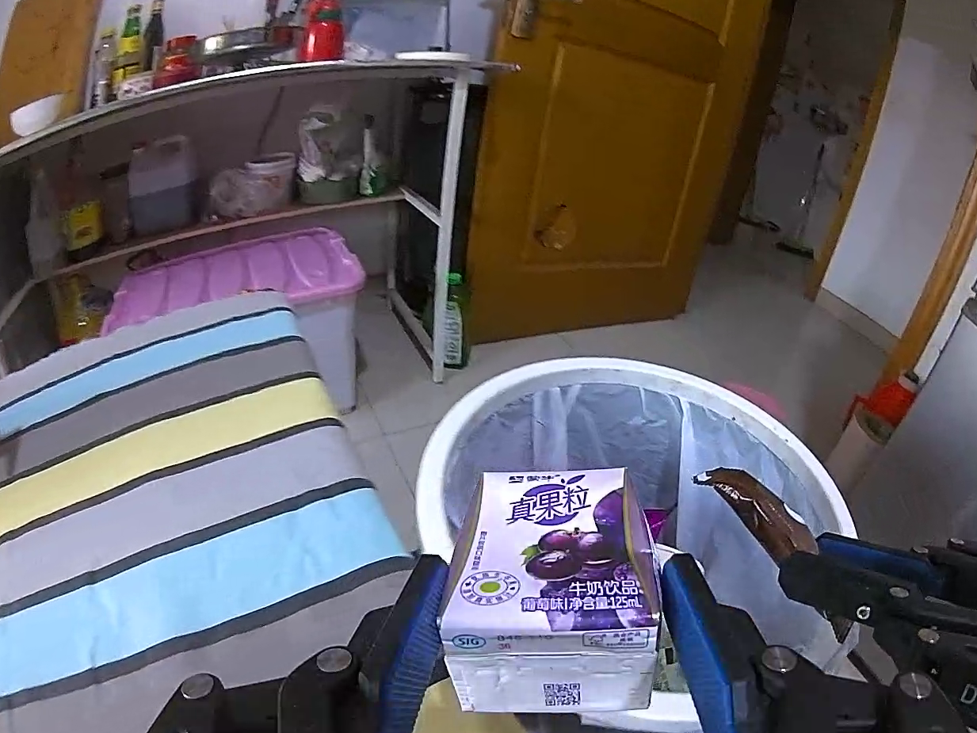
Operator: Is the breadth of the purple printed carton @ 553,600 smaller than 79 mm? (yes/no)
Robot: yes
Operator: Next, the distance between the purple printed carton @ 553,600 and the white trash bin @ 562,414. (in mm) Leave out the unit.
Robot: 232
